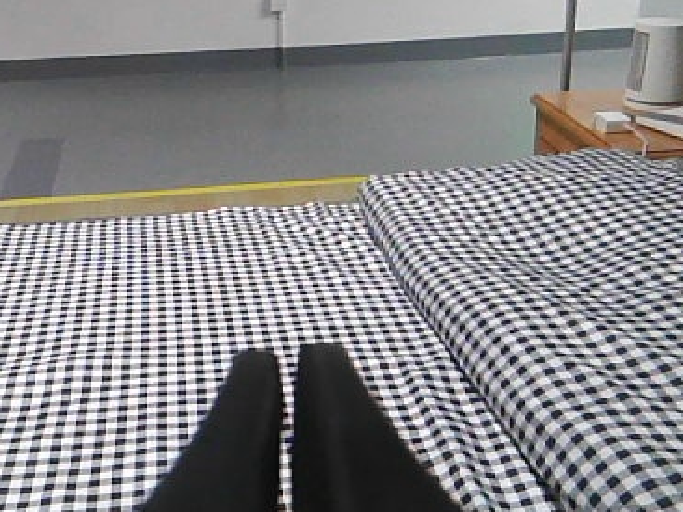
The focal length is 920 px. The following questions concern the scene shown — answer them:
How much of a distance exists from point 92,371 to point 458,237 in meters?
0.51

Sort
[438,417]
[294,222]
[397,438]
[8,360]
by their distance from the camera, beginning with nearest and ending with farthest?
[397,438] < [438,417] < [8,360] < [294,222]

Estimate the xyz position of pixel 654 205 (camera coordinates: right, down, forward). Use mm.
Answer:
(415, -69, 1261)

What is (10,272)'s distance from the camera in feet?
4.18

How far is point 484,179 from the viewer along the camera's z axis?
1.41 meters

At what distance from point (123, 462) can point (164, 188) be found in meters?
2.24

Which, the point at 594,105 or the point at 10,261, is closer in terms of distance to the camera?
the point at 10,261

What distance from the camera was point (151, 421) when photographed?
0.95 m

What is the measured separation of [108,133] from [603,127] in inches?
90.41

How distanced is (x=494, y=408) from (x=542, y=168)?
579 millimetres

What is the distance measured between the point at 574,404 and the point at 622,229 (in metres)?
0.41

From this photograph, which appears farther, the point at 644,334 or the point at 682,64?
the point at 682,64

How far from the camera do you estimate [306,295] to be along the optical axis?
1213mm

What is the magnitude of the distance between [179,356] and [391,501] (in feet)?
3.30

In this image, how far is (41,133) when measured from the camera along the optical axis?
364.3cm

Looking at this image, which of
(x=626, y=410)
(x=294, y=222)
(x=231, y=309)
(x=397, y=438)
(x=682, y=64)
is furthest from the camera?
(x=682, y=64)

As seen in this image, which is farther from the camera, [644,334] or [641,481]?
[644,334]

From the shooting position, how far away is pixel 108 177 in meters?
3.16

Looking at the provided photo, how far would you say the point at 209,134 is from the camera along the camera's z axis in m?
3.59

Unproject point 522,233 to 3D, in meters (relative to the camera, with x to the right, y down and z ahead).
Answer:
(0.238, -0.030, 1.241)

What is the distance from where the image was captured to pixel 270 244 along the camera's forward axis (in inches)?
53.77

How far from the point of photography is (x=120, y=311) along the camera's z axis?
1.17 metres

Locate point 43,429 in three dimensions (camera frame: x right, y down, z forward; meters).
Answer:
(-0.300, 0.174, 0.935)
